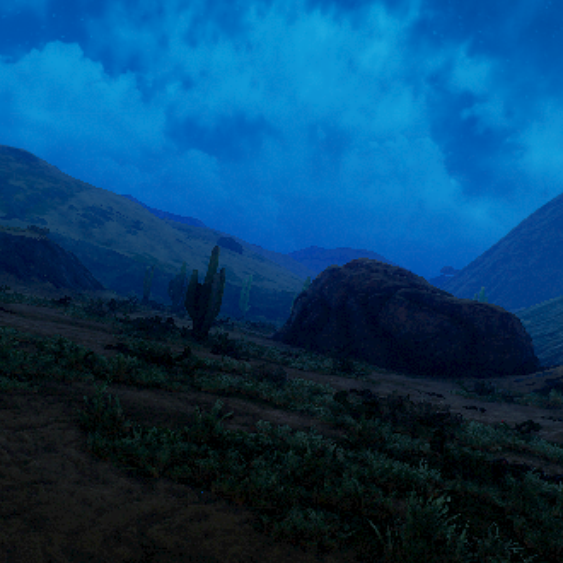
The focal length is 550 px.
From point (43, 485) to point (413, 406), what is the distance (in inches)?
242

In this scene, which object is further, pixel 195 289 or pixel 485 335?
pixel 485 335

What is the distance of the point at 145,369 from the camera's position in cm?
860

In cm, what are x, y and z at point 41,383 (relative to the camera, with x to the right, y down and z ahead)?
(-306, 131, 662)

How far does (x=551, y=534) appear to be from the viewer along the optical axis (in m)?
4.48

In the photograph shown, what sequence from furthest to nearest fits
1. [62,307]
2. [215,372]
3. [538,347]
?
1. [538,347]
2. [62,307]
3. [215,372]

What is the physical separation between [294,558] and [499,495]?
3361 millimetres

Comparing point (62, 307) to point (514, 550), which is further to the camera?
point (62, 307)

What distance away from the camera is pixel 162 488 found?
3815 mm

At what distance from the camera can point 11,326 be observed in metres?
11.1

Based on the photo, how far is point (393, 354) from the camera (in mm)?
22591

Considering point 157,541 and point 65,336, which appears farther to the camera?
point 65,336

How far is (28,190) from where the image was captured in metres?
71.0

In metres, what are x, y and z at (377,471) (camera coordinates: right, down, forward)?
(0.89, 1.81, 5.07)

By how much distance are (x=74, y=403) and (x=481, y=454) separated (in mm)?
5284

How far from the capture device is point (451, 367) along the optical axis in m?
21.6

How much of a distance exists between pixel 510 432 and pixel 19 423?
332 inches

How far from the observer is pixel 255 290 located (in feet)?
233

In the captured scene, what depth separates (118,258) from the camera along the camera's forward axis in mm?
63821

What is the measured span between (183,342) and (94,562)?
1216cm

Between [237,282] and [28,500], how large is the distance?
68598 millimetres

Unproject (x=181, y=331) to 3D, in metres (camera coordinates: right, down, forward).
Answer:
(-3.20, 1.67, 17.02)

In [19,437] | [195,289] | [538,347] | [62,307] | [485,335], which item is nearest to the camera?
[19,437]
